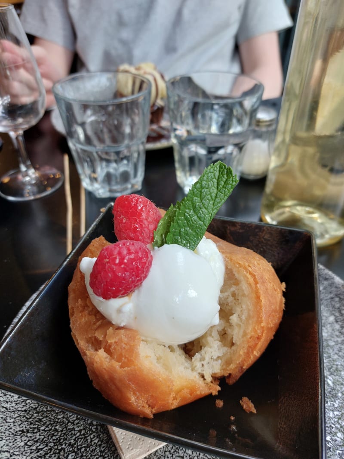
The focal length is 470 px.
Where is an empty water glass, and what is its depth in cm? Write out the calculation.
Position in the image: (105, 129)
Opposite edges: (96, 73), (118, 195)
Size in the image = sqrt((118 - 96)^2 + (195 - 73)^2) = 124 px
True size: about 9.0 cm
Distance from the camera = focal length * true size / size in the image = 470 * 9.0 / 124 = 34.1 cm
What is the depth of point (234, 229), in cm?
24.7
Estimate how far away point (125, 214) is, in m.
0.21
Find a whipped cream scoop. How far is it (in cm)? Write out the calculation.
Position in the image: (169, 295)
Opposite edges: (104, 315), (222, 277)
Size in the image = sqrt((222 - 104)^2 + (315 - 277)^2) = 124 px
True size: about 5.1 cm
Distance from the camera = focal length * true size / size in the image = 470 * 5.1 / 124 = 19.3 cm
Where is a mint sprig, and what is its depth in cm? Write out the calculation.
Position in the image: (196, 207)
Opposite edges: (155, 247), (231, 168)
Size in the image = sqrt((231 - 155)^2 + (247 - 168)^2) = 110 px
True size: about 4.8 cm
Distance from the camera = focal length * true size / size in the image = 470 * 4.8 / 110 = 20.5 cm
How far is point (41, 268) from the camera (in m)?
0.28
